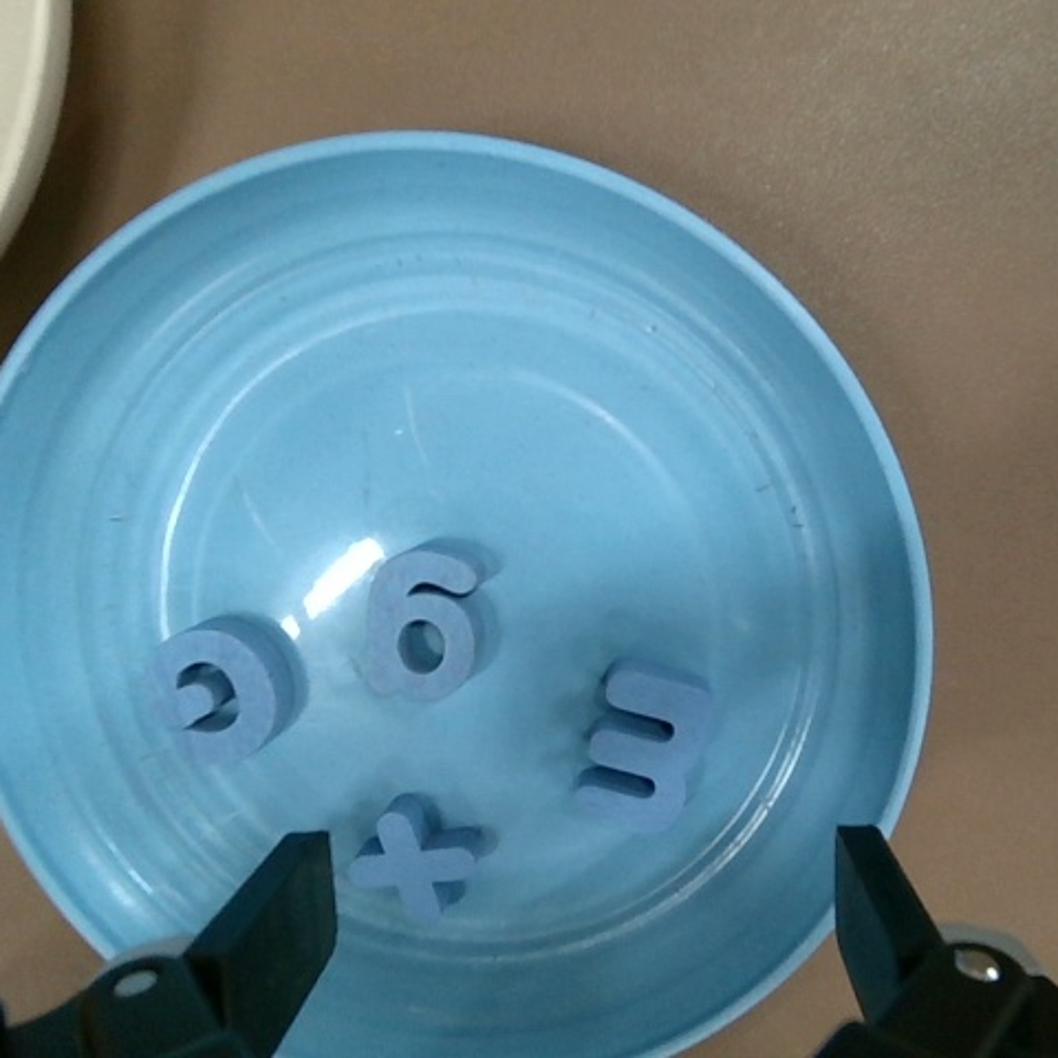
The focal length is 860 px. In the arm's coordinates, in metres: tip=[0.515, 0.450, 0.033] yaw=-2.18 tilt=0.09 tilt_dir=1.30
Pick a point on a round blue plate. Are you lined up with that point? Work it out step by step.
Round blue plate: pixel (358, 351)
Spot straight below the gripper: (599, 785)
Offset right in the picture ≈ -0.050 m
Offset up in the picture ≈ 0.096 m
Picture right, in the arm's axes = (cos(yaw), sin(yaw)) = (cos(-2.18), sin(-2.18)) = (-0.572, -0.820)
Picture up, in the arm's axes = (-sin(yaw), cos(yaw)) = (0.820, -0.572)
Move = offset right × picture right + offset up × picture up = -0.050 × (-0.572, -0.820) + 0.096 × (0.820, -0.572) = (0.107, -0.014) m
New position = tip + move = (0.515, 0.450) + (0.107, -0.014) = (0.622, 0.436) m
Length of the move = √(0.107² + (-0.014)²) = 0.108 m
Lined up (within 0.02 m)? 0.108 ≥ 0.02, so no
